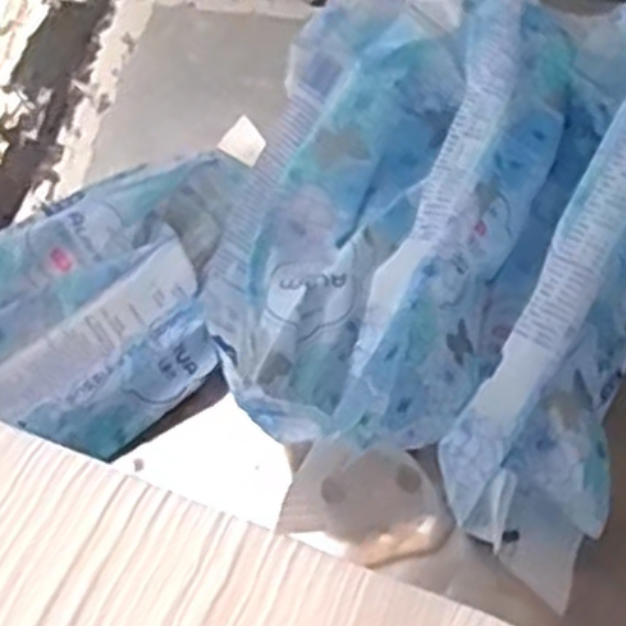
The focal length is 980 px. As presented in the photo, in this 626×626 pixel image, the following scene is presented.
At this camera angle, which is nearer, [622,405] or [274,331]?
[274,331]

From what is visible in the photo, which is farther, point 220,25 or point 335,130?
point 220,25

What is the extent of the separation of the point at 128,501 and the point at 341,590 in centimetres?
14.0

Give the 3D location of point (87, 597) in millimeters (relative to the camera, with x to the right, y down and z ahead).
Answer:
(-128, 163, 568)

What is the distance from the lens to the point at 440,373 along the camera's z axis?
60.6 cm

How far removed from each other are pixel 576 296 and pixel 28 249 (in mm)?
390

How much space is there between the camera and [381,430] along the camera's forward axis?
59.1cm

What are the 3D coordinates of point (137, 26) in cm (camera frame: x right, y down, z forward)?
(-14.2, -23.6, 85.5)

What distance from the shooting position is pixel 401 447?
0.615 m

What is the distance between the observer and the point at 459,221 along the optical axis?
1.851 feet

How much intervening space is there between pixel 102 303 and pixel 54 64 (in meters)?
0.242

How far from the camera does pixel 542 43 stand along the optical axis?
663 millimetres

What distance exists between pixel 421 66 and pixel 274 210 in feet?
0.493

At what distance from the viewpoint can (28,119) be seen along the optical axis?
83.4 cm

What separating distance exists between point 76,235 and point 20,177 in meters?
0.135

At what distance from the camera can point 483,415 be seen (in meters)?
0.535

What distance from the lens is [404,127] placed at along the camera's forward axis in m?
0.726

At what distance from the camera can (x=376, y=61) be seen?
2.227 ft

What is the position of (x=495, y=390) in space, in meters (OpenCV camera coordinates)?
(0.102, 0.043, 0.536)

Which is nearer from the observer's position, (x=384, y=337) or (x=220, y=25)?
(x=384, y=337)

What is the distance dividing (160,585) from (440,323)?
23.0cm

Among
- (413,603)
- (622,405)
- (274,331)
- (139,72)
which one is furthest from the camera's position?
(139,72)

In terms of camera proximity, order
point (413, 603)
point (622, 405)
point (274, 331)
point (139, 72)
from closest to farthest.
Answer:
point (413, 603) < point (274, 331) < point (622, 405) < point (139, 72)
